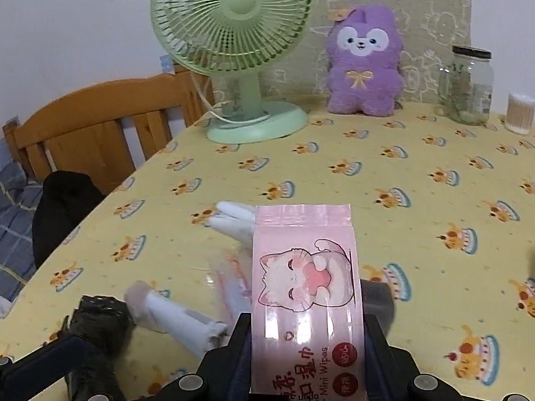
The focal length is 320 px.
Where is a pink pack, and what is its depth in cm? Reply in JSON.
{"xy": [308, 311], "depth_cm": 10.8}
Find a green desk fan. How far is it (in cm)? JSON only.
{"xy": [231, 3], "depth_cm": 28.6}
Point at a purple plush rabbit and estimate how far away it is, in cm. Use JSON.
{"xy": [365, 45], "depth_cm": 46.0}
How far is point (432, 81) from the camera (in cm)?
55.1
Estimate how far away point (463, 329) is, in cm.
18.2
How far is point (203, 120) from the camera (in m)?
0.567
